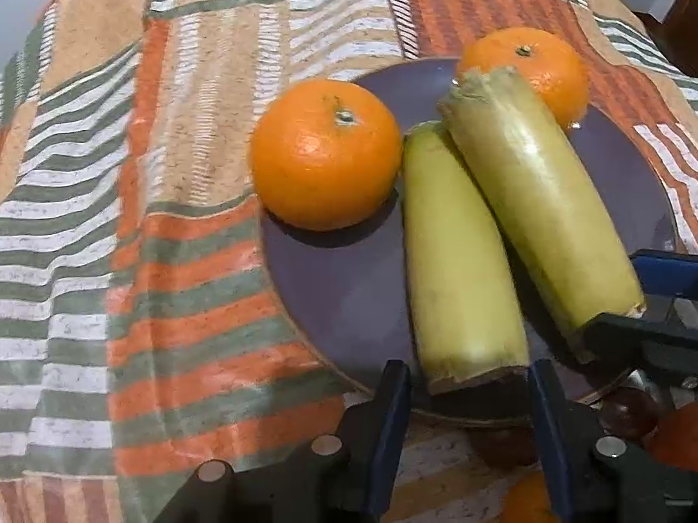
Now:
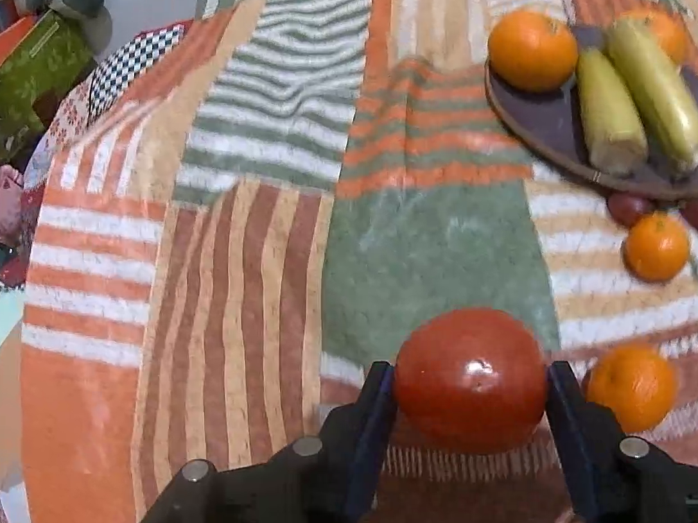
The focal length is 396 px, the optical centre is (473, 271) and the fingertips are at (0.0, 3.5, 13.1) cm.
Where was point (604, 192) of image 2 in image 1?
[461, 429]
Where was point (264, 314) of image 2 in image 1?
out of view
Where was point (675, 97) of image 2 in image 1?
[576, 235]
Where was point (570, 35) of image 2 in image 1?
[384, 121]
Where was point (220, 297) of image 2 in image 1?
out of view
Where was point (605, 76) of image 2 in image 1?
[448, 201]
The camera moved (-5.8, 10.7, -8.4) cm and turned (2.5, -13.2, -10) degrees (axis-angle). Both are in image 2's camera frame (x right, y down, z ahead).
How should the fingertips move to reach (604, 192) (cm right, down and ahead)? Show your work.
In image 1: (461, 429)
Lens distortion: small
Corrected for the turn = (461, 429) rotated by (-2.5, 13.2, 10) degrees = (523, 455)
Disparity in y = 455 - 192 = 263 px
Pixels from centre = 455 - 271 = 184 px
Depth = (focal length * move down - pixels from centre * move ahead) / disparity = (396 * 10.7 - 184 * (-8.4)) / 263 = (4237.2 - (-1545.6)) / 263 = 5782.8 / 263 = 22.0 cm
Right of the camera ≈ 7.7 cm
Down from the camera ≈ -4.6 cm
Offset = (right, down, depth) - fingertips = (7.7, -4.6, 22.0) - (0.0, 3.5, 13.1) = (7.7, -8.1, 8.9) cm
Would the fingertips close on that exact spot? no
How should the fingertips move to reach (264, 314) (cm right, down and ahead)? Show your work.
In image 1: out of view, so can't triangulate
Estimated depth ≈ 15.0 cm
Right of the camera ≈ -8.8 cm
Down from the camera ≈ 1.8 cm
Offset = (right, down, depth) - fingertips = (-8.8, 1.8, 15.0) - (0.0, 3.5, 13.1) = (-8.8, -1.7, 1.9) cm
Would the fingertips close on that exact spot? no
